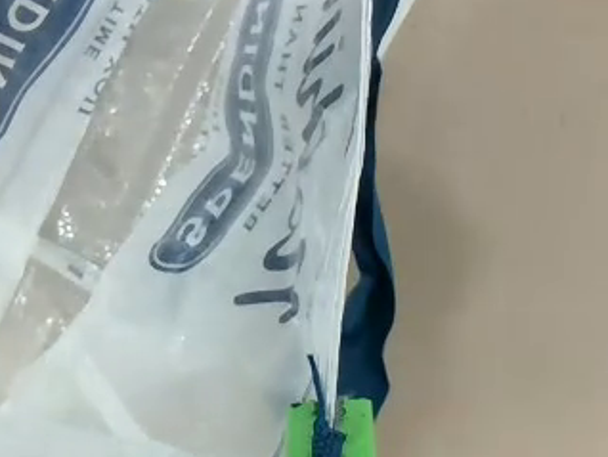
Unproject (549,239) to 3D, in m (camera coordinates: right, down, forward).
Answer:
(0.125, 0.005, 0.339)

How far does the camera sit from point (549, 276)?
0.339m

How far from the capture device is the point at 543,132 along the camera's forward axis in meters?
0.339

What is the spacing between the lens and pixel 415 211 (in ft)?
1.130

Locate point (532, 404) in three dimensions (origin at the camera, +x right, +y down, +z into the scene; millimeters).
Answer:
(119, 89, 340)

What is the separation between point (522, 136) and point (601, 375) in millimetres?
130

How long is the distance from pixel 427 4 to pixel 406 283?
0.143 m

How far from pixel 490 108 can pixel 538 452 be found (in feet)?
0.587

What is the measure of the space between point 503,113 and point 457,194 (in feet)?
0.155

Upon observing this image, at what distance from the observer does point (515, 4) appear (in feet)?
1.112

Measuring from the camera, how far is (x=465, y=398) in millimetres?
343

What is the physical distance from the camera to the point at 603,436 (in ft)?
1.106

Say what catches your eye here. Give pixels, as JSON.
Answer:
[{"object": "bag", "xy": [29, 79]}]

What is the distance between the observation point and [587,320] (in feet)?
1.107

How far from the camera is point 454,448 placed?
344mm
